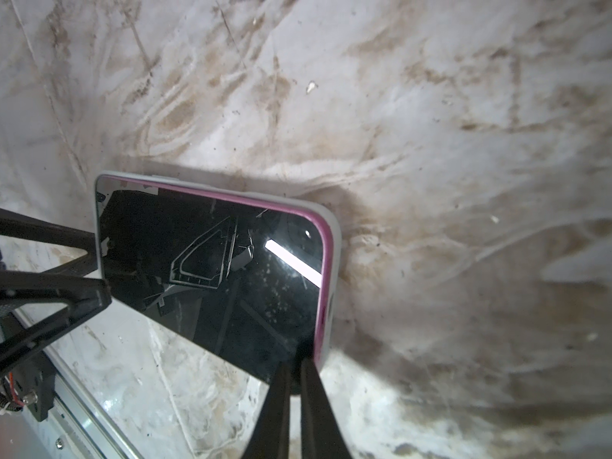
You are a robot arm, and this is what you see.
Question: For this photo, is the spot at (405, 441) or the spot at (557, 442) closer to the camera?
Answer: The spot at (557, 442).

Question: Camera-to-spot at (271, 285) range?
Answer: 9.9 cm.

Question: Answer this for the image: the spot at (277, 373) closer to the camera than the spot at (190, 48)? True or false?
Answer: True.

Question: how far away is the spot at (591, 398) from the camera in this shot
Answer: 8.0 cm.

Question: How far away does the spot at (91, 168) sit from the point where this was shot?
Answer: 16.5 cm.

Question: For the log: distance between the spot at (91, 168) and the spot at (405, 441)?
Answer: 22.5 cm.

